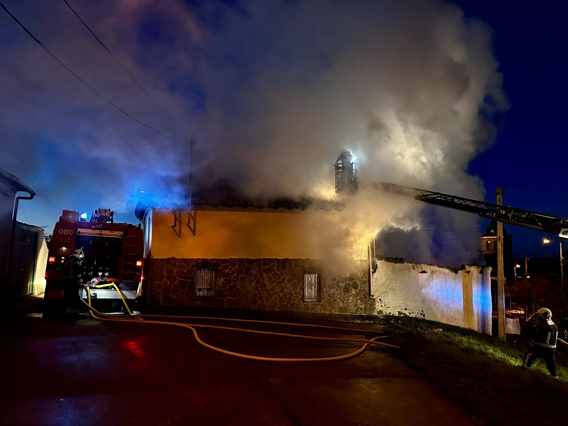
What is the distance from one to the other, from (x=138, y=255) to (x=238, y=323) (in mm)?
4139

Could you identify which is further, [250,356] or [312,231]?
[312,231]

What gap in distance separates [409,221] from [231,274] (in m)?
7.16

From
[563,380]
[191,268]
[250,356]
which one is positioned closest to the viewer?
[250,356]

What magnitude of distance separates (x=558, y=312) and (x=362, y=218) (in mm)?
31786

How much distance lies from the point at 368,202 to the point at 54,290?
10.1 metres

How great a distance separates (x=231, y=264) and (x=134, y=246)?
3227 millimetres

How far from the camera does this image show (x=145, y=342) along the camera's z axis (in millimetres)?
6723

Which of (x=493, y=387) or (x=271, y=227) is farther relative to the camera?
(x=271, y=227)

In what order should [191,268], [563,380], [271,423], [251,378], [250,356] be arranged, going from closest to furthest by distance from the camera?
[271,423], [251,378], [250,356], [563,380], [191,268]

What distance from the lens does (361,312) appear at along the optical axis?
41.3 ft

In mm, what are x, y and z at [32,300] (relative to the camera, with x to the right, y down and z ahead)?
(-9497, 3287, 13133)

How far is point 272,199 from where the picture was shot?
13.3 metres

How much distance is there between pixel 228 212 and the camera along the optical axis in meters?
12.5

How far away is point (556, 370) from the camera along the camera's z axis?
8.08 meters

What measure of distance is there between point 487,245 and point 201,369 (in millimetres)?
18495

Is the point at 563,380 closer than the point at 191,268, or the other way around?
the point at 563,380

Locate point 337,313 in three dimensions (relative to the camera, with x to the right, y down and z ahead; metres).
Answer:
(1.94, 3.61, 12.52)

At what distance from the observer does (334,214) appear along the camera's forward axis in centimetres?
1291

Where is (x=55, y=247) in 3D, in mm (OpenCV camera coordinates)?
(-6573, 992, 10016)

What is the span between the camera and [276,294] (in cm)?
1242

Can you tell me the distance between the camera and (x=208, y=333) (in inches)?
306

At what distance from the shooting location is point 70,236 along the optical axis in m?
10.3
